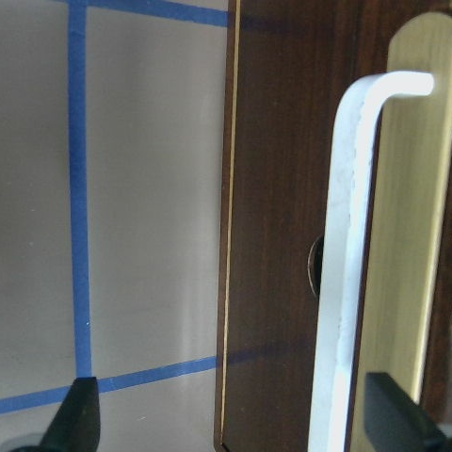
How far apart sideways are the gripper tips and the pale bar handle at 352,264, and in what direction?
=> Right by 4.2 cm
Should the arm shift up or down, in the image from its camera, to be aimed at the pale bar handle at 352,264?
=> Up
